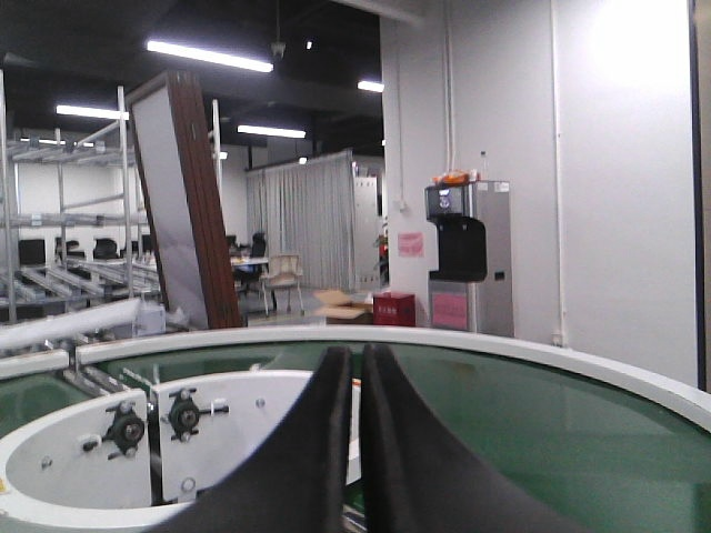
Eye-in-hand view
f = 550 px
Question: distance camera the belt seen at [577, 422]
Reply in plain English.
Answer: 1.00m from the camera.

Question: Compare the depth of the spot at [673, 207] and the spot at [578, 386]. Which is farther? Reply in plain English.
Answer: The spot at [673, 207] is further.

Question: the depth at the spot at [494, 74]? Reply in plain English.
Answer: It's about 3.81m away.

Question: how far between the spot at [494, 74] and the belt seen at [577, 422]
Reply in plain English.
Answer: Roughly 3.24m in a straight line.

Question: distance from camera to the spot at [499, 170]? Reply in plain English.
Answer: Roughly 3.78m.

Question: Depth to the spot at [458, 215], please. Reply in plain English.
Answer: 3.44m, roughly.

